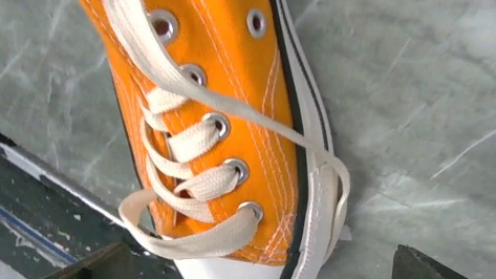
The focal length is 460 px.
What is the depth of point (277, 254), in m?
0.17
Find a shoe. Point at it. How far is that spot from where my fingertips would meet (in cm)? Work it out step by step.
Where the fingertips would meet: at (261, 255), depth ≈ 14.9 cm
Shoe: at (241, 171), depth ≈ 15.3 cm
Forward = object depth − fingertip depth = 15.3 − 14.9 = 0.4 cm
Right of the fingertips ≈ -0.7 cm
Down from the fingertips ≈ -2.8 cm
Total distance = √(forward² + right² + down²) = √(0.4² + (-0.7)² + (-2.8)²) = 2.9 cm
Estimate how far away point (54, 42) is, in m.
0.22
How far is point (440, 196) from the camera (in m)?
0.18
